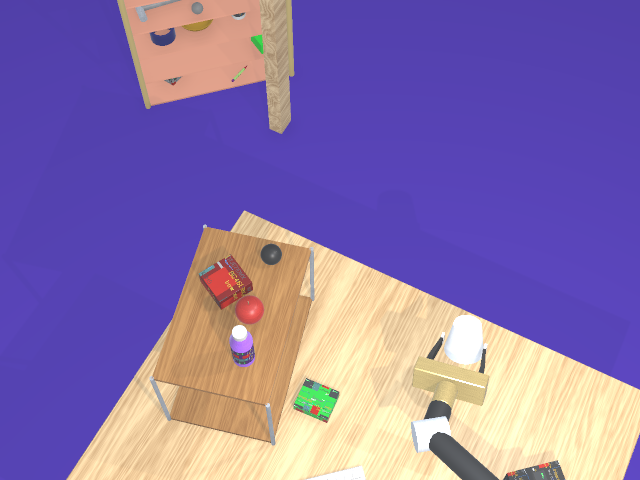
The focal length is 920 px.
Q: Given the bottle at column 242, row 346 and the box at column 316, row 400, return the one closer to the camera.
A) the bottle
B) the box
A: A) the bottle
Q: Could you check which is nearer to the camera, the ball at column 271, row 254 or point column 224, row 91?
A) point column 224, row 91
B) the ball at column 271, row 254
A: B) the ball at column 271, row 254
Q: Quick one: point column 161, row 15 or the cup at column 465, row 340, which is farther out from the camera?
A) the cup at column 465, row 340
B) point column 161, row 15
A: B) point column 161, row 15
